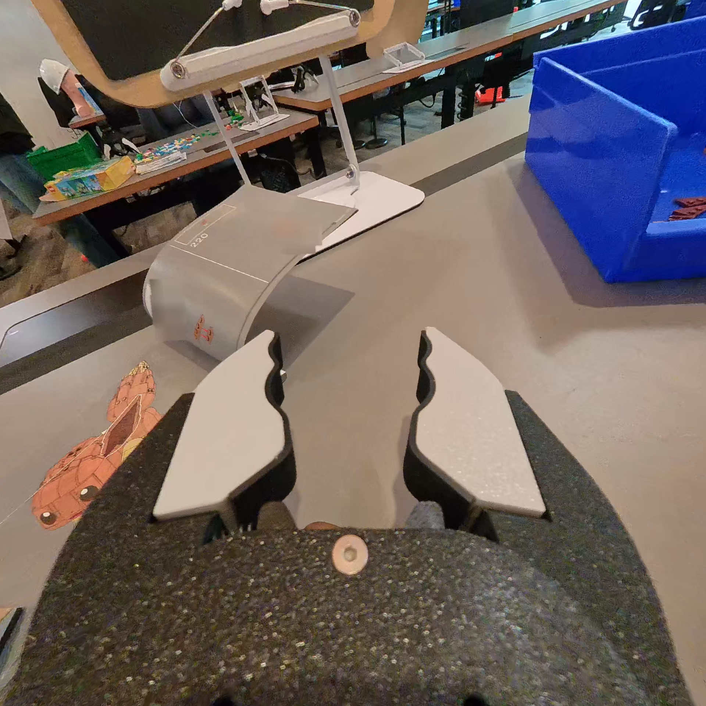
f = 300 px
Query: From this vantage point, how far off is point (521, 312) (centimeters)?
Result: 22.6 cm
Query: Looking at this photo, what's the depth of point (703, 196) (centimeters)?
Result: 27.2 cm
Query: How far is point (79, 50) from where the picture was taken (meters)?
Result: 0.252 m
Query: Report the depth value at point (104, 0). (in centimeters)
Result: 24.4 cm
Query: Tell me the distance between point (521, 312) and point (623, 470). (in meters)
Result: 0.119 m
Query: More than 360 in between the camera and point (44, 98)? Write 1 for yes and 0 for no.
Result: 0
